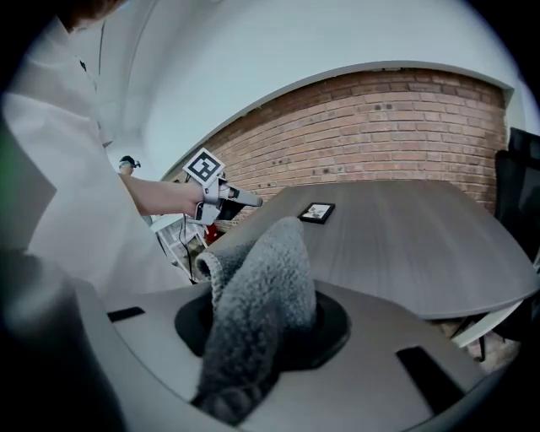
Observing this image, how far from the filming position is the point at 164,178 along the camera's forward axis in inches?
100.63

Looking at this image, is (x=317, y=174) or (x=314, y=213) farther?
(x=317, y=174)

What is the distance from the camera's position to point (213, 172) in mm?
248

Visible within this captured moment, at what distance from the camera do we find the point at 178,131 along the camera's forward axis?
127.8cm

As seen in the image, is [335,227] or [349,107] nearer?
[335,227]

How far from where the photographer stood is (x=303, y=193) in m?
0.807

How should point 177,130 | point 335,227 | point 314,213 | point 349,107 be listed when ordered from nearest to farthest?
point 335,227 → point 314,213 → point 349,107 → point 177,130

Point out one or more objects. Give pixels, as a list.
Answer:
- grey fluffy cloth (257, 304)

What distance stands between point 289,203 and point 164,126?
2251 mm

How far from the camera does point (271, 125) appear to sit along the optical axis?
88.0 centimetres

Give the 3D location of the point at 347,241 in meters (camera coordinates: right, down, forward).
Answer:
(0.226, 0.085, 0.333)

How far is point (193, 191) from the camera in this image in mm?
249

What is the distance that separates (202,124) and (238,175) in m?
0.649

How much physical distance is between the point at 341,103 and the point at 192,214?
0.969 meters

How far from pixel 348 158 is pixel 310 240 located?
0.680m

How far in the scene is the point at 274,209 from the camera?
0.692m

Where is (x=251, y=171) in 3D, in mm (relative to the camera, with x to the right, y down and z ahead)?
(-169, -397, 1193)

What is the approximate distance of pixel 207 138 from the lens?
121.0 cm
